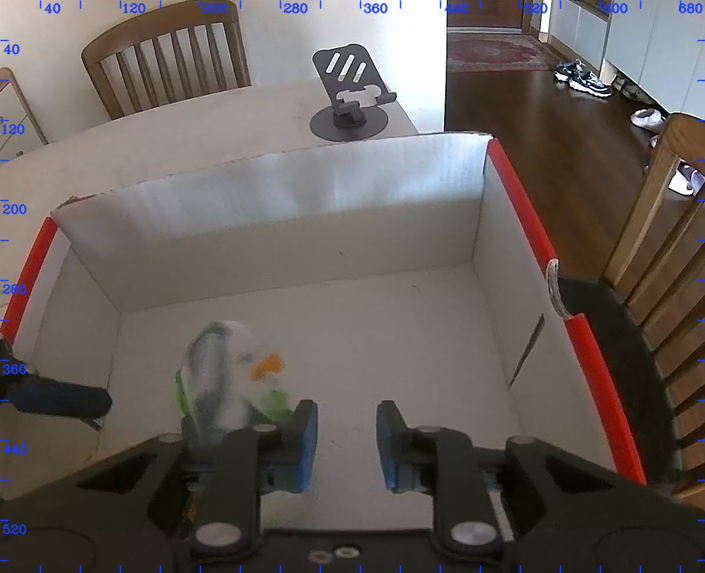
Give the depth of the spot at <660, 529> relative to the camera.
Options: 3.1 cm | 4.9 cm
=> 4.9 cm
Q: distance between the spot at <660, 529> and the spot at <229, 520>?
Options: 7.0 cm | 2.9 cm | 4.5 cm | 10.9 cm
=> 7.0 cm
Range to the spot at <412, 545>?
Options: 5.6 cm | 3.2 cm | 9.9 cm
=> 5.6 cm
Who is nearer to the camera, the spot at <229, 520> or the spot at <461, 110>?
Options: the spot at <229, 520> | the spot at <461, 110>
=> the spot at <229, 520>
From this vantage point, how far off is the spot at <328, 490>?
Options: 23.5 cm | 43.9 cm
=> 23.5 cm
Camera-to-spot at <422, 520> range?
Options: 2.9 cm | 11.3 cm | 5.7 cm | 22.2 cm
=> 22.2 cm
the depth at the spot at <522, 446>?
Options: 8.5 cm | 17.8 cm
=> 8.5 cm
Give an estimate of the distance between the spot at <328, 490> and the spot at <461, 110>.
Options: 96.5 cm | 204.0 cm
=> 204.0 cm
